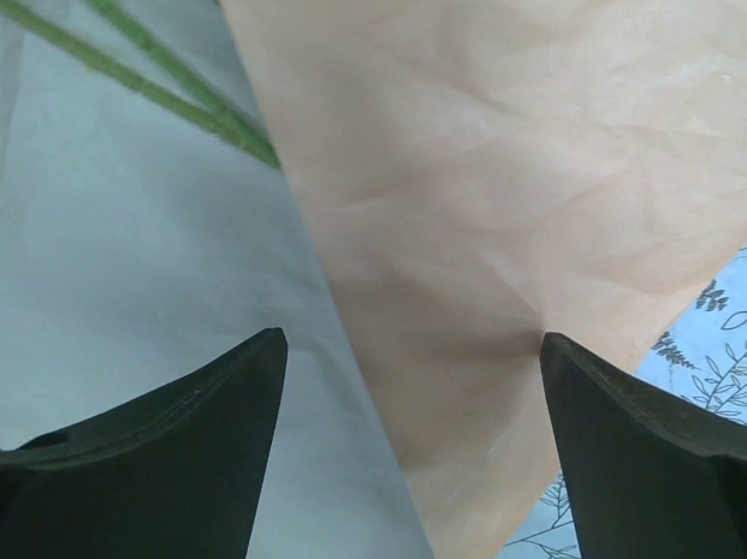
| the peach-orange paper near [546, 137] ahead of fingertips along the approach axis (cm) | 4.5 |
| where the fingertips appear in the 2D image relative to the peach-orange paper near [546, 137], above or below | below |
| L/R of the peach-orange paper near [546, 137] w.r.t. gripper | right |
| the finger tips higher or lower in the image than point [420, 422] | higher |
